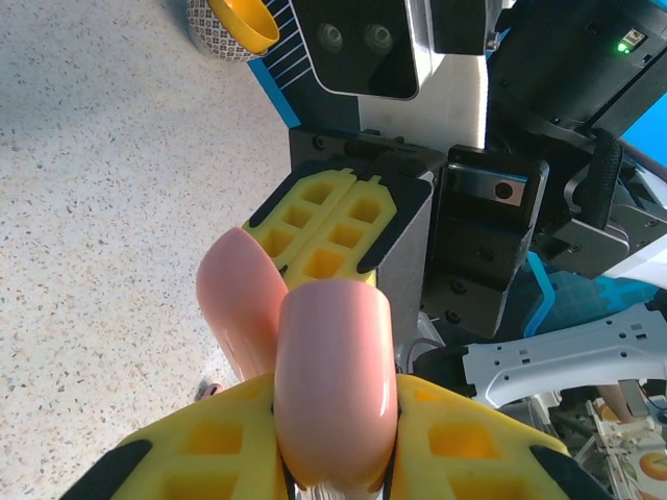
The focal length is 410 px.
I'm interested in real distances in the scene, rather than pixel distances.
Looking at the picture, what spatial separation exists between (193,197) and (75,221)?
0.13 meters

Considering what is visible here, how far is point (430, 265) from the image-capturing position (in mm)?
162

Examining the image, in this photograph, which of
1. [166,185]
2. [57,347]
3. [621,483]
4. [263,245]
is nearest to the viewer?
[263,245]

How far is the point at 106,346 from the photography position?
28.8 centimetres

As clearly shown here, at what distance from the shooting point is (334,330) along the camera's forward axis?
0.07m

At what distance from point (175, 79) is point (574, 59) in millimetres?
417

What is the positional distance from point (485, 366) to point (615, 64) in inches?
13.92

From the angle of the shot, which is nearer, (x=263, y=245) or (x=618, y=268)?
(x=263, y=245)

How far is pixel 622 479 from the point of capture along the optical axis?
316.4 cm

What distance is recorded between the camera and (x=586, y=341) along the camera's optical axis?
0.40m

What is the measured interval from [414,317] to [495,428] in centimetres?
8.0

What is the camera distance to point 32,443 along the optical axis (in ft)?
0.77

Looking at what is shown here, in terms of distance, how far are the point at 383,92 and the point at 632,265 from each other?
21.4 centimetres

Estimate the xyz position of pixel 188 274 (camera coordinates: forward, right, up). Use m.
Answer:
(0.372, -0.133, -0.023)

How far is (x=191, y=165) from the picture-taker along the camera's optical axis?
42.7cm

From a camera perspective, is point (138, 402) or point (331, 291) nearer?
point (331, 291)

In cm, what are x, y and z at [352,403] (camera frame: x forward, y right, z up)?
(6.0, 0.3, -2.3)

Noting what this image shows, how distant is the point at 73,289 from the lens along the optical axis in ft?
0.93

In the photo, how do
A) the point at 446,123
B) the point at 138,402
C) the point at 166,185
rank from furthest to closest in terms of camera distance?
the point at 166,185, the point at 138,402, the point at 446,123

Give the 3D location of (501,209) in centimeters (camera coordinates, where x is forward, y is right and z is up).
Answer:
(14.4, 6.0, 1.4)

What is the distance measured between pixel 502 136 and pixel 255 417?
0.605 feet

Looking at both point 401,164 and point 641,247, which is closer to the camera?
point 401,164

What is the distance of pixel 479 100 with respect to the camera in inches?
5.71
